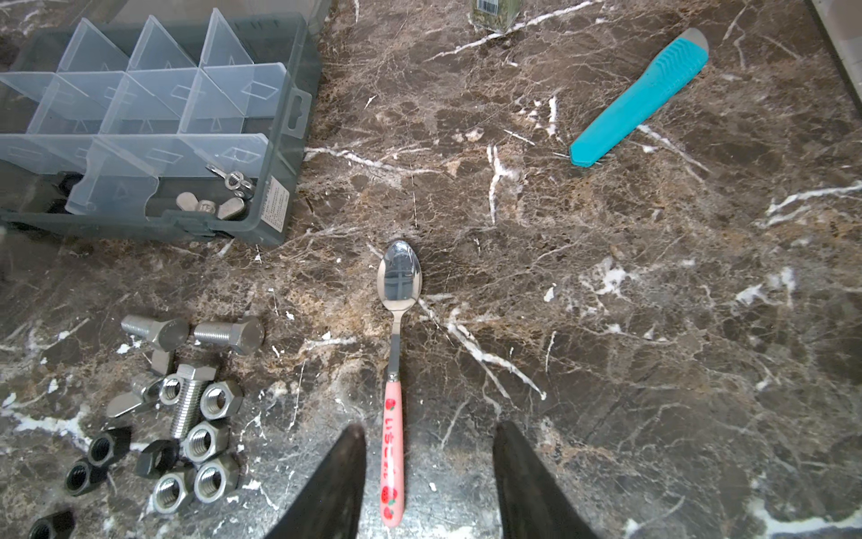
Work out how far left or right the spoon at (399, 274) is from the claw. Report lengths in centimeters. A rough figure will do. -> left 2 centimeters
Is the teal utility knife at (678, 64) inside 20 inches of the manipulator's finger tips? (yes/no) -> yes
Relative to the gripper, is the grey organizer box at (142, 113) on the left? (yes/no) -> yes
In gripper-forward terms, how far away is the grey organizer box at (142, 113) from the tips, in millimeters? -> 246 millimeters
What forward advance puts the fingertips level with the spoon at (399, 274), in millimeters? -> 135 millimeters
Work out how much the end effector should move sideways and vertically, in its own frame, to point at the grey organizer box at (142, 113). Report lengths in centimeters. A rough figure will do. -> left 26 centimeters, up 8 centimeters
